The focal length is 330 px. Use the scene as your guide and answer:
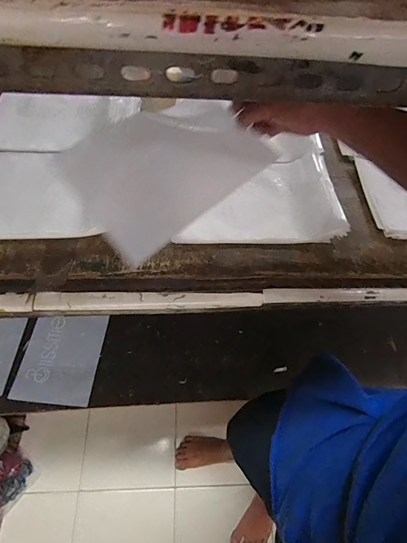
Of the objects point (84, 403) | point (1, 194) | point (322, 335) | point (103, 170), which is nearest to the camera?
point (103, 170)

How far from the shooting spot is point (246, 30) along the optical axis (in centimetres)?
16.2

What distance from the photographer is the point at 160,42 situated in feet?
0.538

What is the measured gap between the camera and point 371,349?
2.822 feet

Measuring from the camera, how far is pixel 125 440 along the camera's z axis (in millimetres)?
1187

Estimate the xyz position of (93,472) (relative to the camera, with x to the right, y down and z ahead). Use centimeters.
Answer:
(-36.4, 66.4, 109.8)

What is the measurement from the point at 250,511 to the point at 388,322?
2.436ft

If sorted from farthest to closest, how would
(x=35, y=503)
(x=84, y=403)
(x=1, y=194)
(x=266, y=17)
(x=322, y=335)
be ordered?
(x=35, y=503) > (x=322, y=335) > (x=84, y=403) > (x=1, y=194) > (x=266, y=17)

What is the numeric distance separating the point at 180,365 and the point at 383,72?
705 mm

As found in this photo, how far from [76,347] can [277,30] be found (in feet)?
2.558

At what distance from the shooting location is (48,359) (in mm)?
774

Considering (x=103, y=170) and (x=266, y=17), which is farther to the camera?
(x=103, y=170)

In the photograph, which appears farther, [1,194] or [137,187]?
[1,194]

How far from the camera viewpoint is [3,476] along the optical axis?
1002mm

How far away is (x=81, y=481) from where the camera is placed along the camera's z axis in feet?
3.505

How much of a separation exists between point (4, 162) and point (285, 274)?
494 millimetres

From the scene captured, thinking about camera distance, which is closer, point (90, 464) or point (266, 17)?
point (266, 17)

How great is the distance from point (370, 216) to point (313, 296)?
0.195 metres

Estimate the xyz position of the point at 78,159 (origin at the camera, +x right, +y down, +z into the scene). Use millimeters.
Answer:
(-157, -141, 420)

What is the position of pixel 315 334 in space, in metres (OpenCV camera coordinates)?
(0.287, 0.160, 0.851)

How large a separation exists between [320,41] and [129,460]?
1276 mm

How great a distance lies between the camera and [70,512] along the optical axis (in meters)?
1.029

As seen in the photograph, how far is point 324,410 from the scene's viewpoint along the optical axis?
18.07 inches
